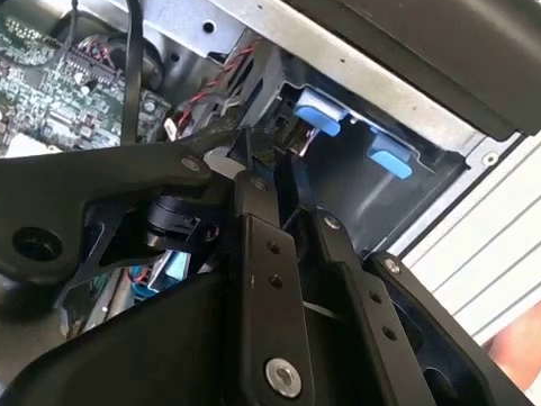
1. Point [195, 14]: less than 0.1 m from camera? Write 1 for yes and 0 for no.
0
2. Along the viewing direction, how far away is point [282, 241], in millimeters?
Looks like 97 mm.
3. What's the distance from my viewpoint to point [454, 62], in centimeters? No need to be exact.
Point [454, 62] sits about 13 cm away.
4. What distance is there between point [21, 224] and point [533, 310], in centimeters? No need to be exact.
It comes to 62 cm.
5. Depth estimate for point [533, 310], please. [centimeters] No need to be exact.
Its depth is about 56 cm.
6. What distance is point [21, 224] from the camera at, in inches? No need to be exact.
Approximately 3 in.
